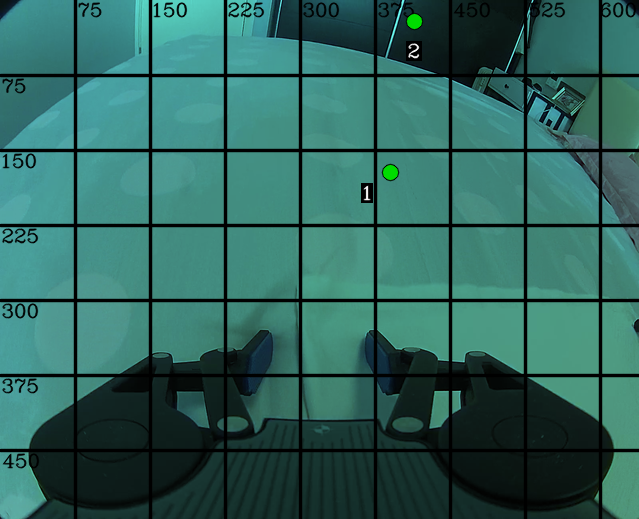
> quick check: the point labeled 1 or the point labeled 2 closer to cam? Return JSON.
{"result": "point labeled 1"}
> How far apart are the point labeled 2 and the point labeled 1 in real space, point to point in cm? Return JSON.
{"result_cm": 198.2}
